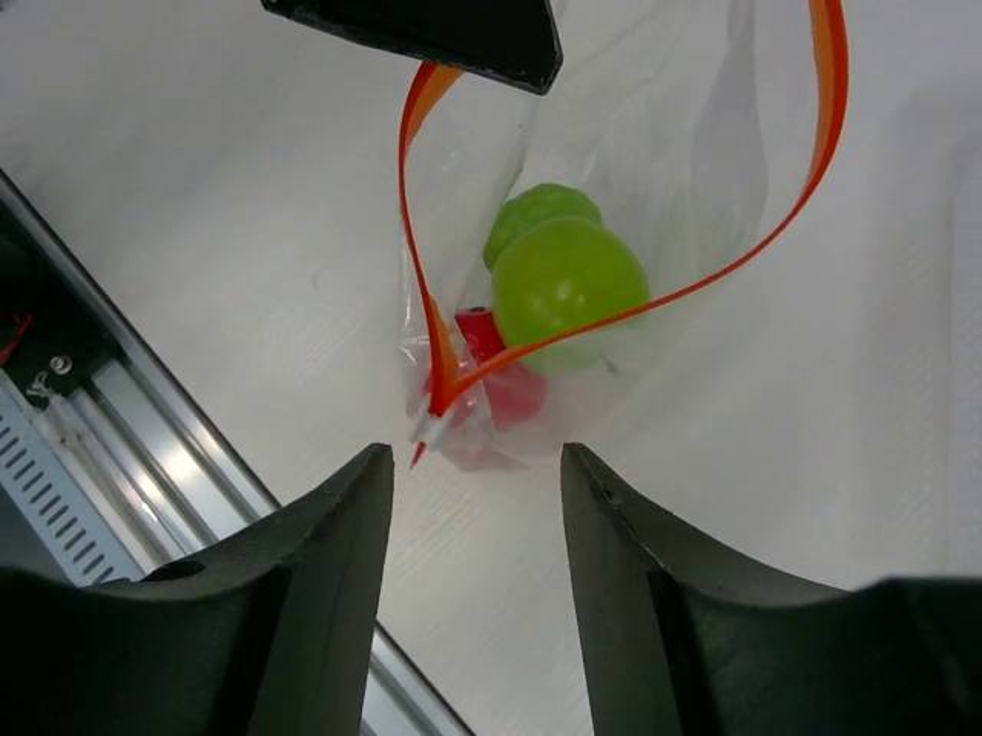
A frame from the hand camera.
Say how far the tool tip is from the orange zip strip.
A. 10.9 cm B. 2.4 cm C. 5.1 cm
A
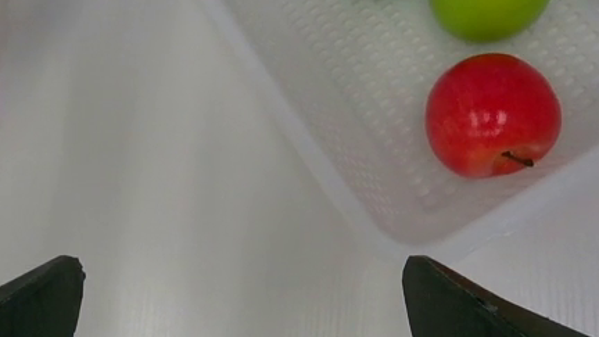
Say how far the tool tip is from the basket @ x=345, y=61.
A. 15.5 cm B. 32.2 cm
B
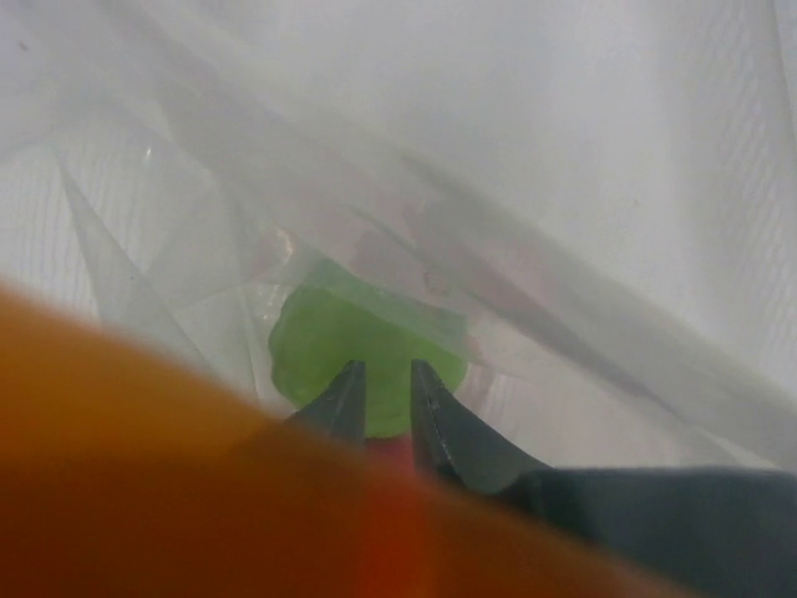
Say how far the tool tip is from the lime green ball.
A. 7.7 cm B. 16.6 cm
A
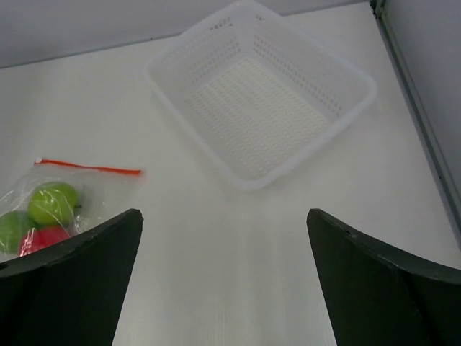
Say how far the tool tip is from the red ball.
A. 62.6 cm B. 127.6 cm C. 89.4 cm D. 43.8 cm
D
